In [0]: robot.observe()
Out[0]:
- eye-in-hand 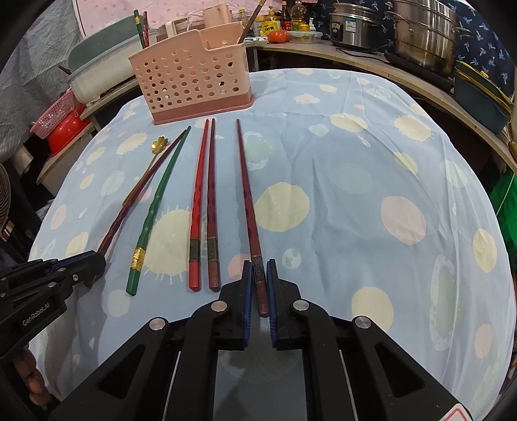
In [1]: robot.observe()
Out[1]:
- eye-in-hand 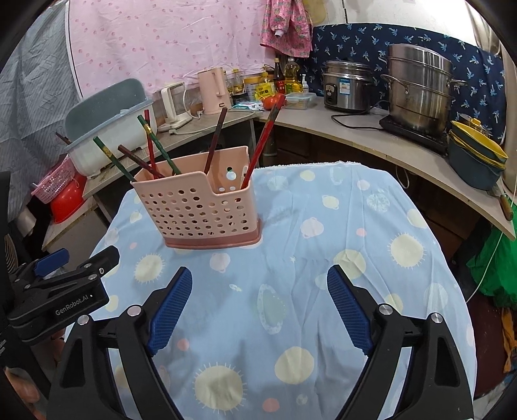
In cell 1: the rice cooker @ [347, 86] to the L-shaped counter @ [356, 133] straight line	31.9 centimetres
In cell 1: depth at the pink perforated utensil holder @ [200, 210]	28.6 centimetres
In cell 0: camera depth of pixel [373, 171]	17.0 centimetres
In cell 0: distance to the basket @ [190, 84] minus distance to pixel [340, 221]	9.7 centimetres
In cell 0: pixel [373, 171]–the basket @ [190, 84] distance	27.6 centimetres
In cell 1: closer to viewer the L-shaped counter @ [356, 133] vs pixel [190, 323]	pixel [190, 323]
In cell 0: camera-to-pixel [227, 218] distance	16.1 centimetres
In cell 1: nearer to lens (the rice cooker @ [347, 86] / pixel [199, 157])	pixel [199, 157]
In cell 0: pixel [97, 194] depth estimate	21.0 centimetres
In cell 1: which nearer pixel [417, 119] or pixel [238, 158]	pixel [238, 158]
